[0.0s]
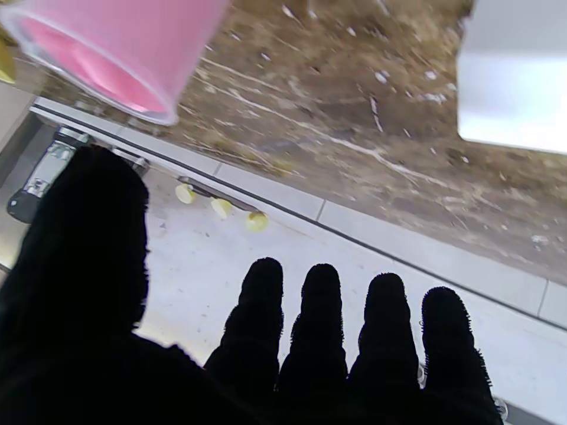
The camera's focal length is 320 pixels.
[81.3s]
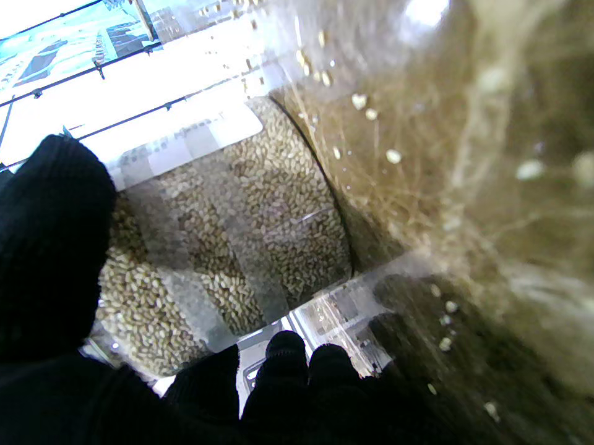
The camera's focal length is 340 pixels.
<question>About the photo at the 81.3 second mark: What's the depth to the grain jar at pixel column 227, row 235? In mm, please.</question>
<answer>97 mm</answer>
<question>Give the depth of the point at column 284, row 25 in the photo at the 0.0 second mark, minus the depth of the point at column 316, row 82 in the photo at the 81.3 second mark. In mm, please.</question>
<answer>96 mm</answer>
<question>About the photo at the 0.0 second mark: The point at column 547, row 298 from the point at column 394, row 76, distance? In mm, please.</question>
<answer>633 mm</answer>
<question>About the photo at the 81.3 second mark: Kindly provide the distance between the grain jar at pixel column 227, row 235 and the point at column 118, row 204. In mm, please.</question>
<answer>31 mm</answer>
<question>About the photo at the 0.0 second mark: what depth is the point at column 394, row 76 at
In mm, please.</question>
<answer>181 mm</answer>
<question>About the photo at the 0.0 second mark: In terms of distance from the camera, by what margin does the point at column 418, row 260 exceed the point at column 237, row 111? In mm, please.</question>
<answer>306 mm</answer>
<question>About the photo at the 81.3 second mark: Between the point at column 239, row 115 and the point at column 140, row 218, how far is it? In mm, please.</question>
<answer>46 mm</answer>
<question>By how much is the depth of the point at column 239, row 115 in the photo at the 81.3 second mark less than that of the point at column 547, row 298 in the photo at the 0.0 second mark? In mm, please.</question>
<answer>470 mm</answer>
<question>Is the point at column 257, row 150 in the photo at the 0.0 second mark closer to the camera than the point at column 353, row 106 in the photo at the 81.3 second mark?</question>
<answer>nope</answer>
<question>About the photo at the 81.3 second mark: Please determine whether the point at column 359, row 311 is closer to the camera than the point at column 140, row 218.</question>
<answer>nope</answer>
